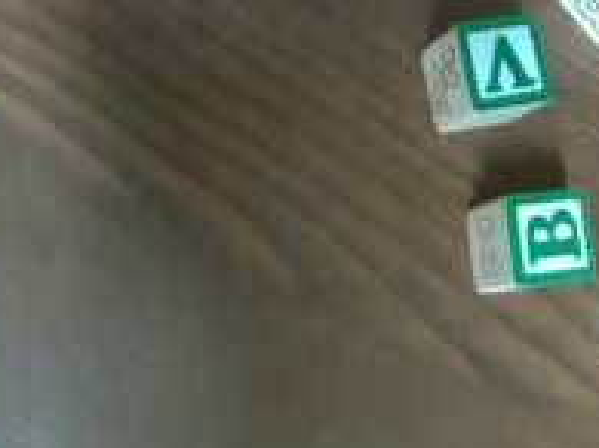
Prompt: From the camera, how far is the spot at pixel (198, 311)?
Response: Somewhere near 33 cm.

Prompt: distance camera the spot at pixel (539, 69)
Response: About 34 cm.

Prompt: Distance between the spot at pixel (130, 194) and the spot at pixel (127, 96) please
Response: 3 cm

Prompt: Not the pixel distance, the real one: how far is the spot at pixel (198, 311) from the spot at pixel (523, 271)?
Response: It comes to 11 cm.

